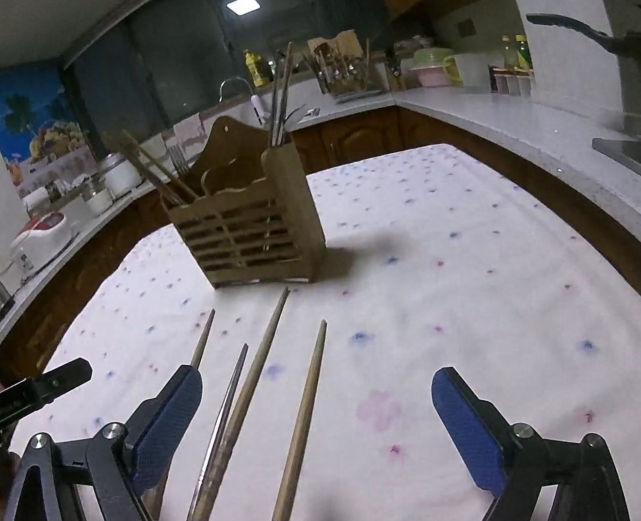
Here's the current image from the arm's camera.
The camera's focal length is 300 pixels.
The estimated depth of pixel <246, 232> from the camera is 29 centimetres.
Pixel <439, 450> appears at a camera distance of 13 centimetres.
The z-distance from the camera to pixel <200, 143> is 174 centimetres.
